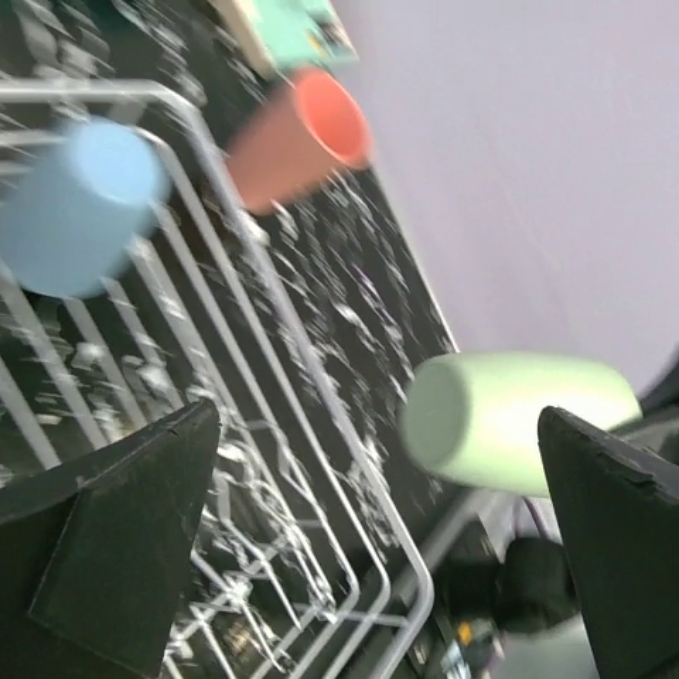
(1) Would it be wrong to say the green cup at (474, 406) is in the left half of the picture?
A: no B: yes
Solution: B
(2) For the blue cup at (65, 225) to be deleted by the crop, which half of the frame should be trimmed off, right or left?
A: left B: right
Solution: A
(3) Measuring distance in pixels from the image's bottom edge, which of the blue cup at (65, 225) or the green cup at (474, 406) is farther?
A: the blue cup B: the green cup
Solution: A
